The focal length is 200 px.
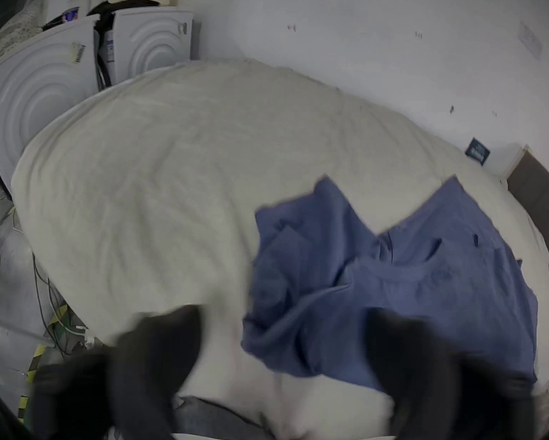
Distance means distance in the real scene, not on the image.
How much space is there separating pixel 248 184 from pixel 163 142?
6.48 inches

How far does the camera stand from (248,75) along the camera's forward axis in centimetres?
64.9

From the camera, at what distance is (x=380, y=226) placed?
24.4 cm

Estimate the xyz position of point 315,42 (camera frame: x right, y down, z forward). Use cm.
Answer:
(20.1, -92.9, 77.7)

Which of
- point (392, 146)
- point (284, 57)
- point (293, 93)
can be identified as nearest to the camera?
point (392, 146)

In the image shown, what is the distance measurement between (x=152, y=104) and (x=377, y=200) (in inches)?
19.73

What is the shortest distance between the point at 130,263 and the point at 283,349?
0.154m

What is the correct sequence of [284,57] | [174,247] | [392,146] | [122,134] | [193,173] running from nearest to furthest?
[174,247]
[193,173]
[122,134]
[392,146]
[284,57]

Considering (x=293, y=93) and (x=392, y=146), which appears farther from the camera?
(x=293, y=93)

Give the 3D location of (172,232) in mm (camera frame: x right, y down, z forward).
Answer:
(-102, 13, 186)

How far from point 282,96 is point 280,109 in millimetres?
115

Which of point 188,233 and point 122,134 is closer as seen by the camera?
point 188,233

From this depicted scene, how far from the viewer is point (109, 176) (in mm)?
212

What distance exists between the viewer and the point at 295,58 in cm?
87.5

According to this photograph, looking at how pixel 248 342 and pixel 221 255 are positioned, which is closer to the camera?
pixel 248 342

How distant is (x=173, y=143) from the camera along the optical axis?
0.898ft

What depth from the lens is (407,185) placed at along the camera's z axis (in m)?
0.324

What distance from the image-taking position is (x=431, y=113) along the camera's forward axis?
77.0cm

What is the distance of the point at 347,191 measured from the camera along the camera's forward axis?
272 mm

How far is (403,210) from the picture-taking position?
0.274 metres

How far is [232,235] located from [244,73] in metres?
0.750

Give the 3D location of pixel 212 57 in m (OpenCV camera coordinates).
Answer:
(-0.420, -1.050, 0.997)

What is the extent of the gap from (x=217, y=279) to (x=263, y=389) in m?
0.100
